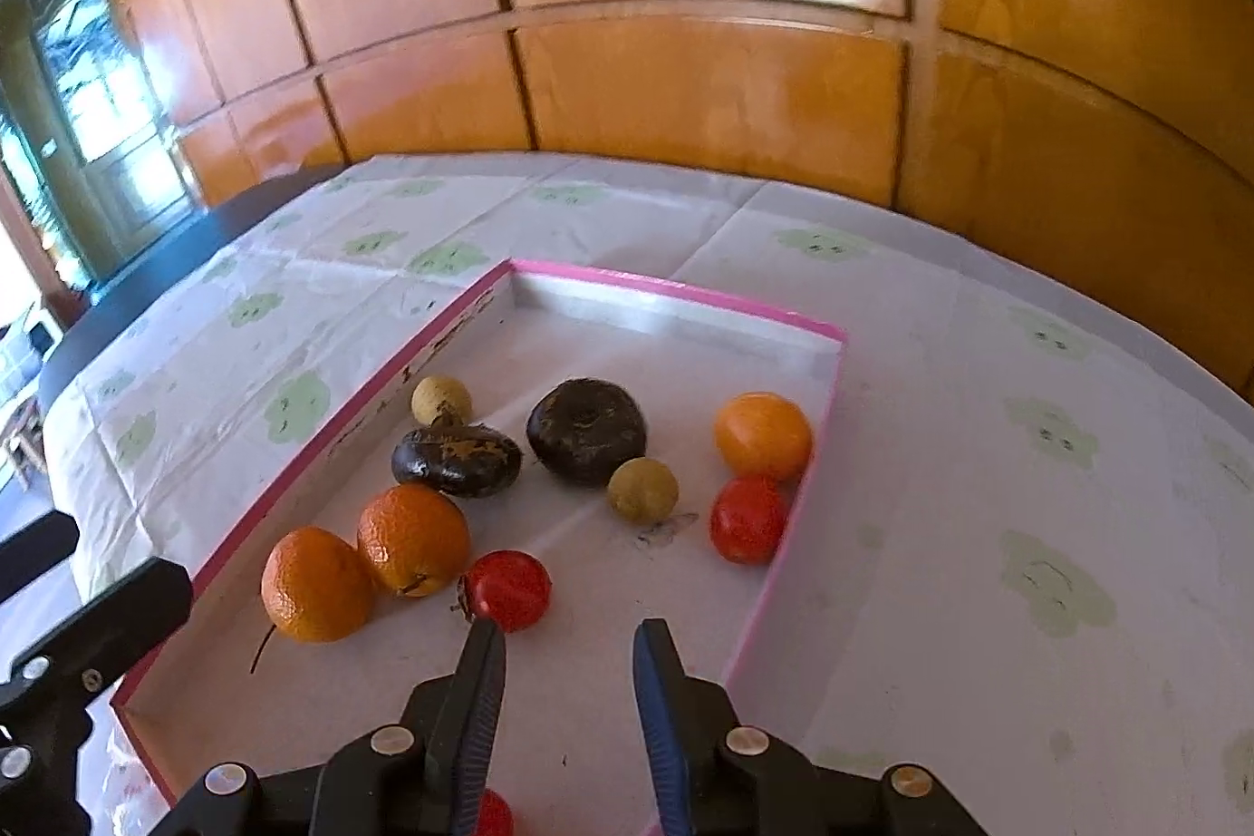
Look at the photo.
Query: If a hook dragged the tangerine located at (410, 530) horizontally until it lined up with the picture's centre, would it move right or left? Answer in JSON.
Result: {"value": "right"}
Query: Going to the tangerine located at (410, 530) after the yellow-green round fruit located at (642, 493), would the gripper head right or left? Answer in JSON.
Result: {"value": "left"}
